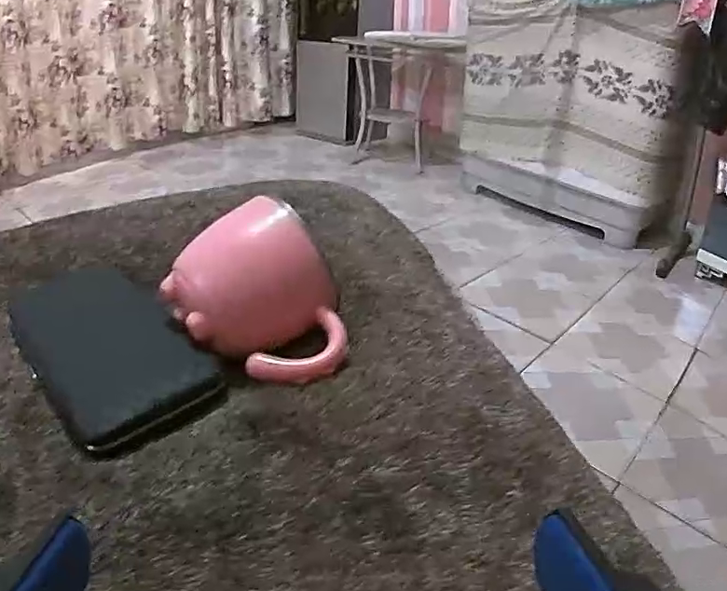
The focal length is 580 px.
Prompt: depth of point (x=259, y=61)
(a) 2.71 m
(b) 1.73 m
Response: (a)

Prompt: For the log: distance between point (x=6, y=510) and point (x=99, y=515)?
(a) 0.04 m
(b) 0.09 m
Response: (a)

Prompt: How far do you reckon point (x=335, y=101) is from point (x=79, y=545)?
(a) 2.73 m
(b) 1.44 m
(c) 0.76 m
Response: (a)

